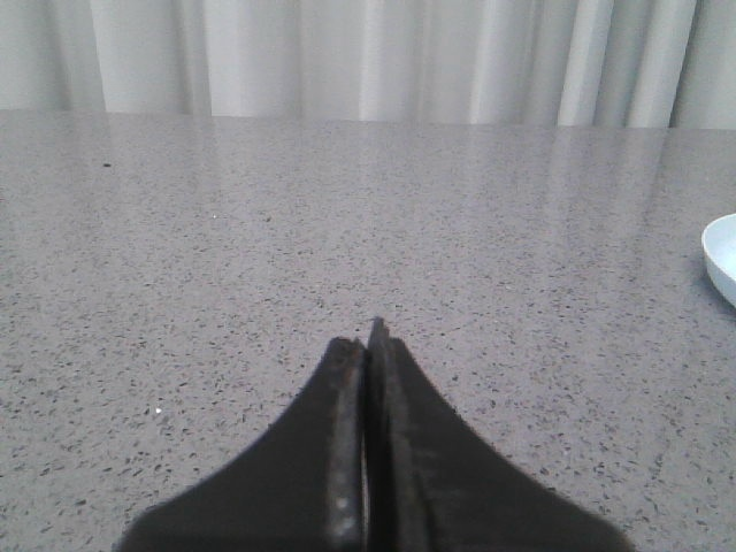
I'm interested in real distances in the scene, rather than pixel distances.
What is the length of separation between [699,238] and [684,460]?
0.726 feet

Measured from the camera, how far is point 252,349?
255mm

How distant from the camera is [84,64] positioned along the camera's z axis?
67.2 centimetres

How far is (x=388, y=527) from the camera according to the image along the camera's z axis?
7.6 centimetres

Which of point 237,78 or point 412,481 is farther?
point 237,78

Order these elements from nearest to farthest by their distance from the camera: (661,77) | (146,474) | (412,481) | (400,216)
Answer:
1. (412,481)
2. (146,474)
3. (400,216)
4. (661,77)

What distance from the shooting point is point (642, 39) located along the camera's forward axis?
0.655 meters

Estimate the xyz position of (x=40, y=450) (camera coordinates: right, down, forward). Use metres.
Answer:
(-0.115, 0.070, 0.199)

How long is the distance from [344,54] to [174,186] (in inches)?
11.86

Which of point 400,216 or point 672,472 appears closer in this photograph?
point 672,472

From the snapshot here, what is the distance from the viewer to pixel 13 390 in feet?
0.746

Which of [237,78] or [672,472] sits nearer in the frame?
[672,472]

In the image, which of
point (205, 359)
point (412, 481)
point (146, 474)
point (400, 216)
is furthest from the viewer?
point (400, 216)

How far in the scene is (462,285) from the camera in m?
0.313

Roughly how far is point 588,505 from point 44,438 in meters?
0.189

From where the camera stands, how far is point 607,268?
336 millimetres

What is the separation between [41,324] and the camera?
270 mm

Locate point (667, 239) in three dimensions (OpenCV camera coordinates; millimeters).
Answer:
(197, -7, 375)

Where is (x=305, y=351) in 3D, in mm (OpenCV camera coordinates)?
(-29, 46, 255)

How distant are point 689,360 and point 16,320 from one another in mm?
313

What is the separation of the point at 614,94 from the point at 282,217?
480mm

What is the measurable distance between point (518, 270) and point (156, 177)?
1.007 feet

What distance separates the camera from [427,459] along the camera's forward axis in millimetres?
70
